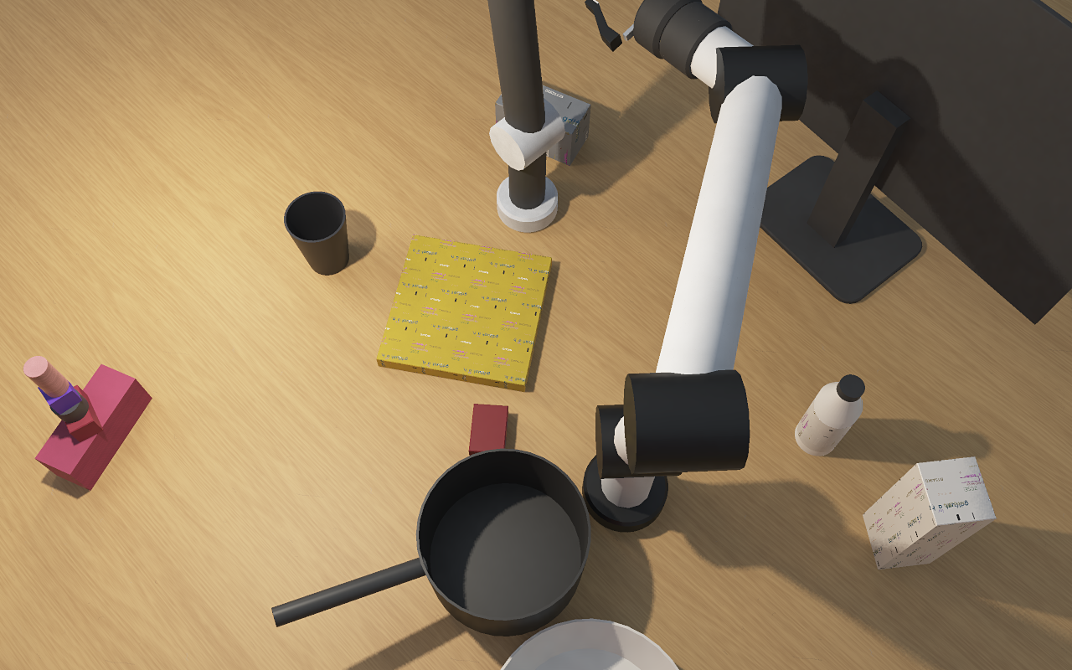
**Question:** Seen from the camera, which is farther off, the spot at (x=1069, y=11) or the box @ (x=928, y=512)?
**Answer:** The spot at (x=1069, y=11)

**Question:** What's the depth to the monitor @ (x=927, y=140)? In feet, please.
**Answer:** ~3.9 feet

**Question:** Give the depth of the cup @ (x=317, y=224) relative to the camera. In feet, please.
**Answer:** ~4.5 feet

